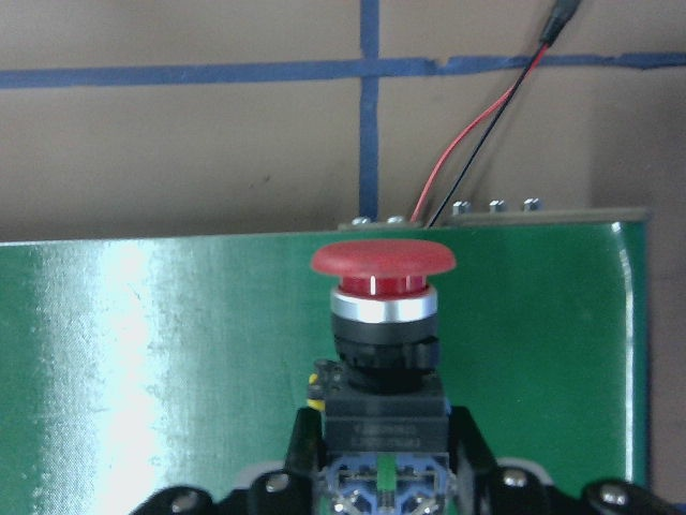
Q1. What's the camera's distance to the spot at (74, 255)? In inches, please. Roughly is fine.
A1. 8

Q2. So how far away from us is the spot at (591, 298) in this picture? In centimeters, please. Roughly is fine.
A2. 20

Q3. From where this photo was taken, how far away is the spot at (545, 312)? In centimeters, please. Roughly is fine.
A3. 20

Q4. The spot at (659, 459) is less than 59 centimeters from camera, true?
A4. Yes

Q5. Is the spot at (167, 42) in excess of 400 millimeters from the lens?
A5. No

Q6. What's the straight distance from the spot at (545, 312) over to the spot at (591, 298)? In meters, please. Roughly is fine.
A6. 0.02

